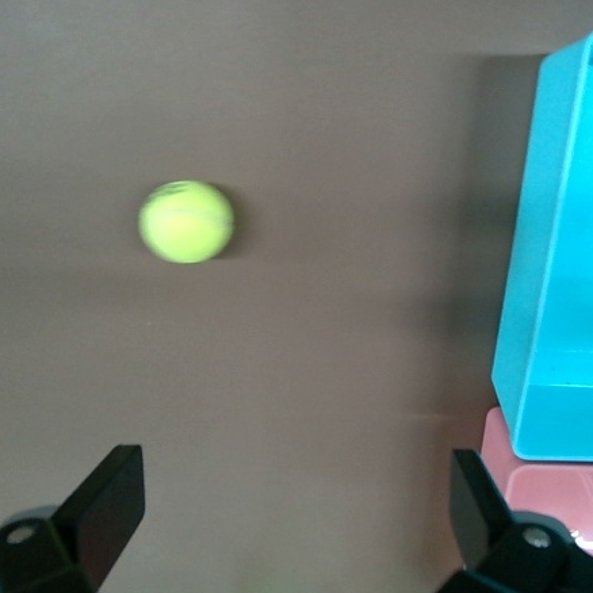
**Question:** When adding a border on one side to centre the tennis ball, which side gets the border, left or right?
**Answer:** Left

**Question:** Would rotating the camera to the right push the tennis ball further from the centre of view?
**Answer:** Yes

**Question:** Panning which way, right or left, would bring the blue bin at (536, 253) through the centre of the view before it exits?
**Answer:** Right

